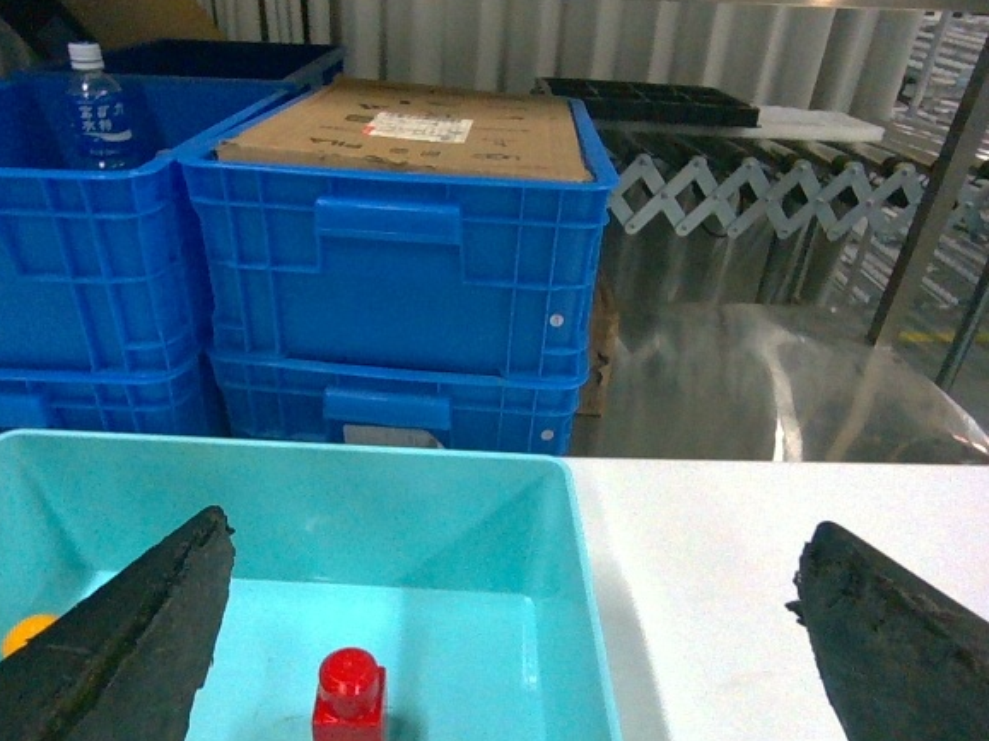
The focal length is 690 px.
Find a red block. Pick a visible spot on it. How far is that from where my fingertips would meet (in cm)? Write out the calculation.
Where the fingertips would meet: pixel (514, 535), depth ≈ 10.1 cm
Red block: pixel (349, 716), depth ≈ 29.6 cm
Forward = object depth − fingertip depth = 29.6 − 10.1 = 19.5 cm
Right of the fingertips ≈ -5.4 cm
Down from the fingertips ≈ 12.3 cm
Distance = √(forward² + right² + down²) = √(19.5² + (-5.4)² + 12.3²) = 23.7 cm
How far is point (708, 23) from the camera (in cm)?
178.5
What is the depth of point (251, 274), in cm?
51.9
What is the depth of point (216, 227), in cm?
50.4
